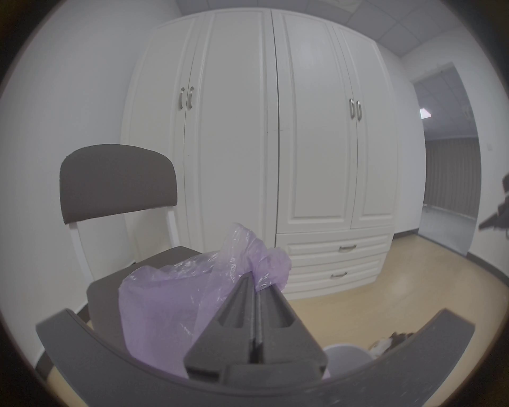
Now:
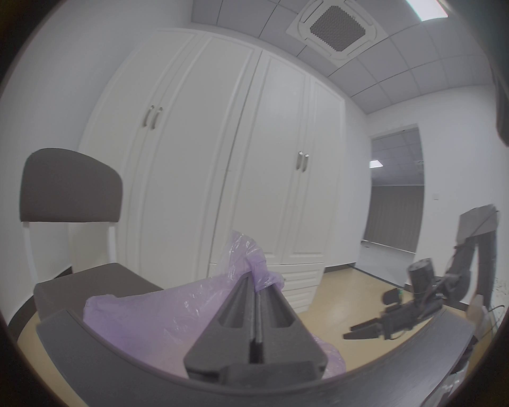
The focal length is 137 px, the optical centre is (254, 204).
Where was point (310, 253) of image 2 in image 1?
[379, 215]
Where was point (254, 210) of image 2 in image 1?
[316, 170]
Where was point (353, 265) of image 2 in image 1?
[416, 231]
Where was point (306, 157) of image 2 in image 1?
[359, 105]
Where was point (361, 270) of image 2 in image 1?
[425, 236]
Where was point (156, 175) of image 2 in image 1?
[206, 152]
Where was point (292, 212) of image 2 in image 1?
[356, 168]
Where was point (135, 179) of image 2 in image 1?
[185, 161]
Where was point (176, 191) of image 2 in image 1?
[230, 162]
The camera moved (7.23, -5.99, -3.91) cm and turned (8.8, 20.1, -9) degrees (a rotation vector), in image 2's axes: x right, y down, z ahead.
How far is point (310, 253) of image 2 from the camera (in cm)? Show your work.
Match in image 1: (379, 215)
Lens distortion: too large to triangulate
Estimated depth ≈ 82.7 cm
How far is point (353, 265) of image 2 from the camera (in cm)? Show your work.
Match in image 1: (416, 231)
Lens distortion: too large to triangulate
Estimated depth ≈ 200.7 cm
